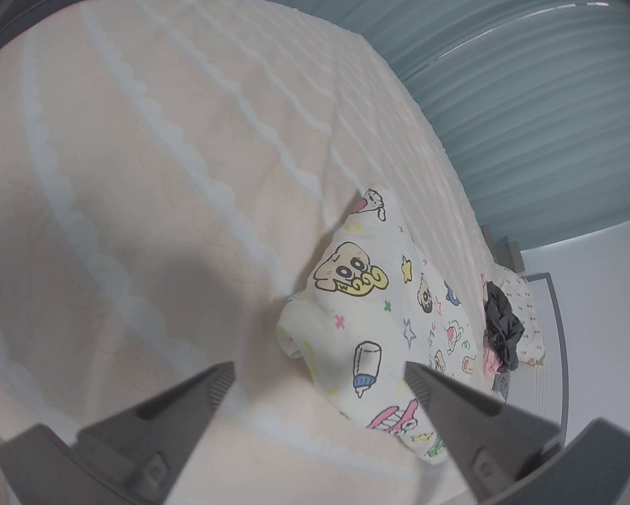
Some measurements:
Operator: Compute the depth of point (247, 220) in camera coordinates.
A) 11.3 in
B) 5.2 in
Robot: B
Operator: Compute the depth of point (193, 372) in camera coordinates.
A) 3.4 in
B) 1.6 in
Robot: A
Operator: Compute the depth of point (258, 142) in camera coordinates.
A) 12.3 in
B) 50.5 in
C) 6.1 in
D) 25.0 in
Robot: C
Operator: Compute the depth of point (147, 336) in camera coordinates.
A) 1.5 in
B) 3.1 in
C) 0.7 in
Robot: B
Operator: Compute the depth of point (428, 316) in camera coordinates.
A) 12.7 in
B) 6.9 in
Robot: B
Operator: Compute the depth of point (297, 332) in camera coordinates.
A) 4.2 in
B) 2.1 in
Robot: A
